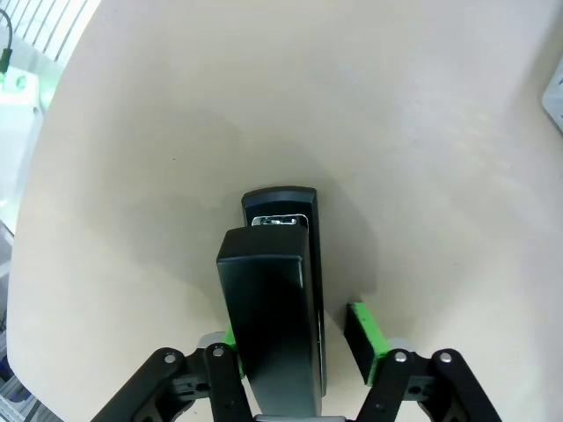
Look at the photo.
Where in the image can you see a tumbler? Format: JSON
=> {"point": null}
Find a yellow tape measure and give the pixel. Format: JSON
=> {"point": null}
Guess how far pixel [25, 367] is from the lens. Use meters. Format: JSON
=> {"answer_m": 0.217}
